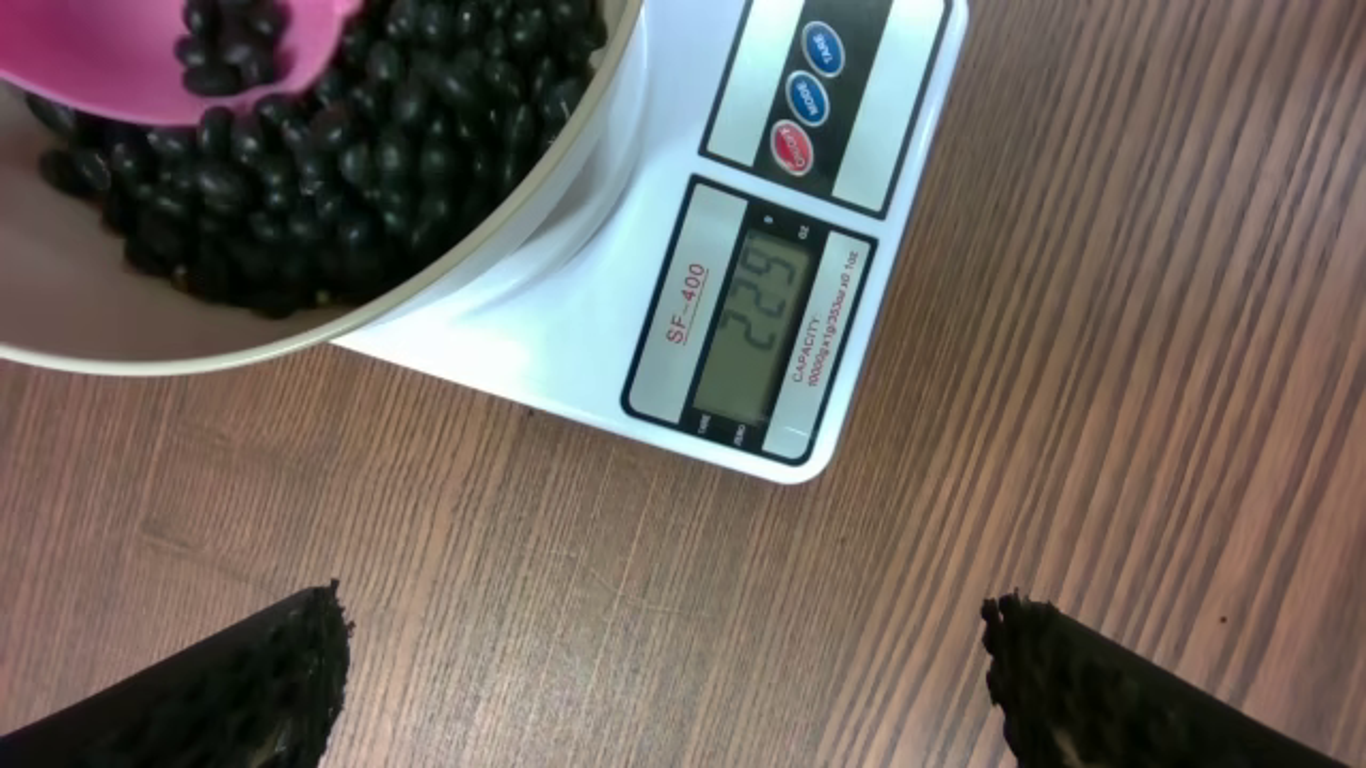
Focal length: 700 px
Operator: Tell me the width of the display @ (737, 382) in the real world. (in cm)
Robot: 1.9
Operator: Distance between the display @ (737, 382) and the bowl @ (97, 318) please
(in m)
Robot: 0.139
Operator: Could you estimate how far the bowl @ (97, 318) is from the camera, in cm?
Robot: 12.7
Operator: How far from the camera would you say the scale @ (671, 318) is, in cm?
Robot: 18.8
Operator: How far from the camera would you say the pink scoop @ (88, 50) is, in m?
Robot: 0.153
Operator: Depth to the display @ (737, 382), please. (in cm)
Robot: 19.1
